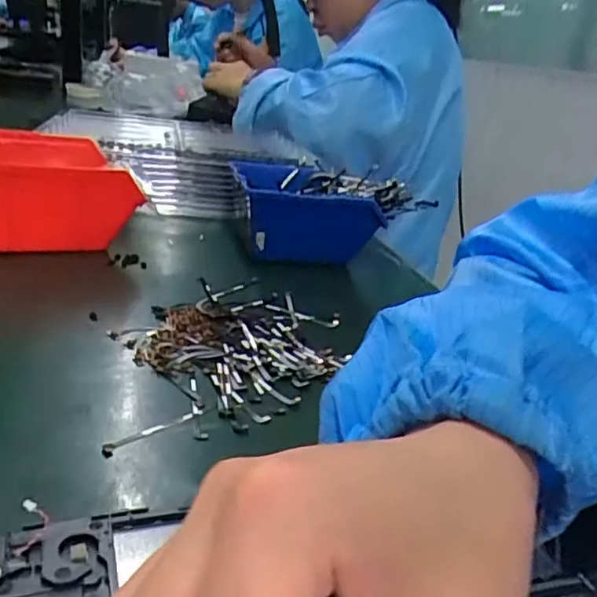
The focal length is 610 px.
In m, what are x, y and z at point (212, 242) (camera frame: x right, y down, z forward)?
(-0.075, -0.049, 0.529)

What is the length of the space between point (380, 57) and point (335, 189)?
0.307 meters

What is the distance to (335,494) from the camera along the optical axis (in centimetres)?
12.1

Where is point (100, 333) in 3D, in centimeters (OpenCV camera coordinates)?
(-11.5, 2.0, 35.5)

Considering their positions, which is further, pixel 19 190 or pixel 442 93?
pixel 442 93

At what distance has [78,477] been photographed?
239 mm

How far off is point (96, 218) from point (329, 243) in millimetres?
180

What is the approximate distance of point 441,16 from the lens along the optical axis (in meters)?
1.011

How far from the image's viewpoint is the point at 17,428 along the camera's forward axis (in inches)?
10.42

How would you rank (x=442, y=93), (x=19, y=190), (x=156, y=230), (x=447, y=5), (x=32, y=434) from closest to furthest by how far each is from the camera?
(x=32, y=434), (x=19, y=190), (x=156, y=230), (x=442, y=93), (x=447, y=5)

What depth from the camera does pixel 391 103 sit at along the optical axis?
787 millimetres

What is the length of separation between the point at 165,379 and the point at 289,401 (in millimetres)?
65

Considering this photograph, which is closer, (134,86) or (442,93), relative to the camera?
(442,93)

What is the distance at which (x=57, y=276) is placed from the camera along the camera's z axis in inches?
17.50

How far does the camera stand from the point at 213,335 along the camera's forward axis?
0.365 m

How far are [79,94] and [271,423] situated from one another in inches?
41.94

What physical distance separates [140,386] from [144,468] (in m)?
0.065

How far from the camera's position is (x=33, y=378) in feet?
0.982

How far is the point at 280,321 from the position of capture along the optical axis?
0.394 meters

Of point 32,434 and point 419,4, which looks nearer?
point 32,434

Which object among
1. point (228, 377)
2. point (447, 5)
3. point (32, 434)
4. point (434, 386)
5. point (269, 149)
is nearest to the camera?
point (434, 386)

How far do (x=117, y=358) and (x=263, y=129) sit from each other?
0.508 meters

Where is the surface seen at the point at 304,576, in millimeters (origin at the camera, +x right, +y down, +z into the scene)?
(1, 50, 110)
